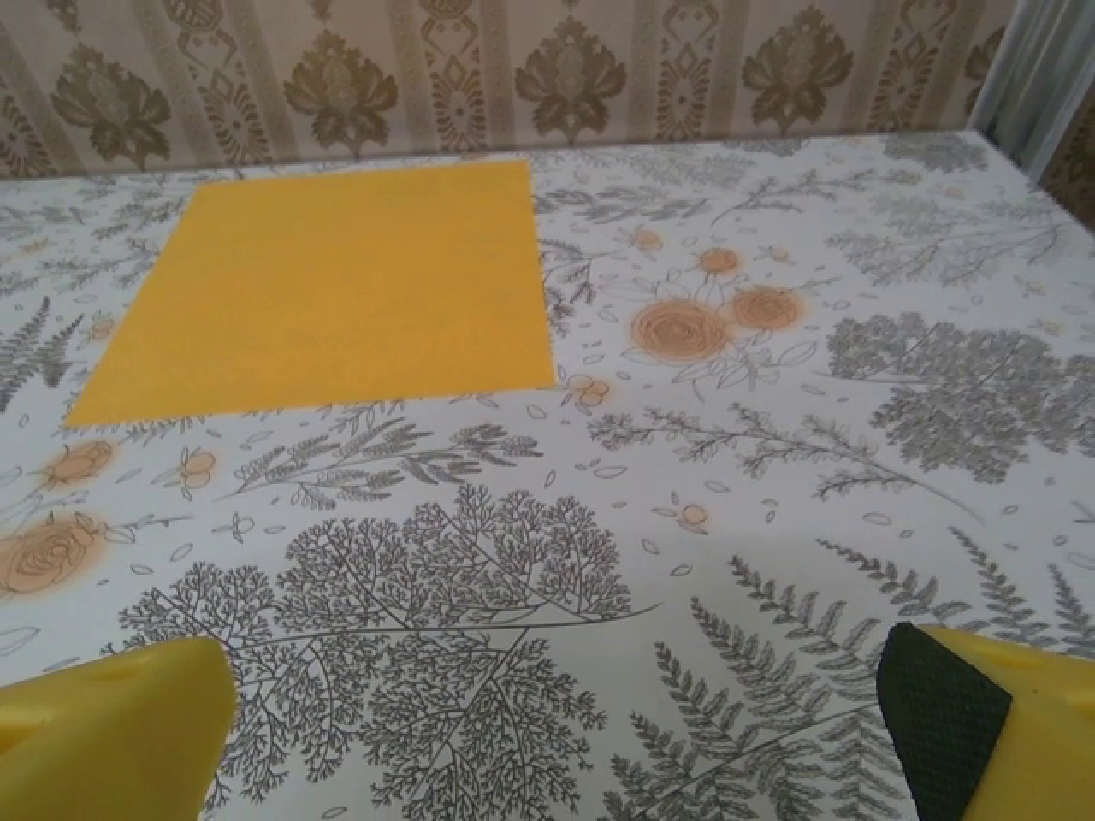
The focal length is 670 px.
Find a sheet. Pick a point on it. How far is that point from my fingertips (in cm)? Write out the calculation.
Where the fingertips would meet: pixel (561, 664), depth ≈ 9.3 cm
Sheet: pixel (334, 288), depth ≈ 31.1 cm
Ahead = object depth - fingertip depth = 31.1 - 9.3 = 21.8 cm
Right of the fingertips ≈ -10.3 cm
Down from the fingertips ≈ -9.2 cm
Distance = sqrt(ahead^2 + right^2 + down^2) = sqrt(21.8^2 + (-10.3)^2 + (-9.2)^2) = 25.8 cm
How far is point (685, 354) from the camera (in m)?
0.273
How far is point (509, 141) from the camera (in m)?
0.434
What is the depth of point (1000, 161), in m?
0.377
